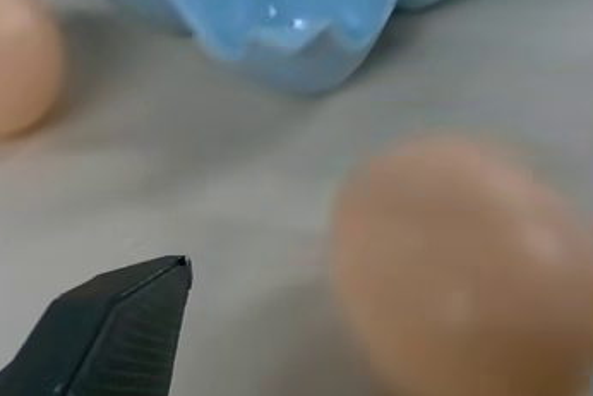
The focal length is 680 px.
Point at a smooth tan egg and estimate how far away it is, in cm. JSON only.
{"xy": [470, 280], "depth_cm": 9.7}
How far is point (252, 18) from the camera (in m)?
0.170
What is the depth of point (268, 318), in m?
0.123
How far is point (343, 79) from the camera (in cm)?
17.6
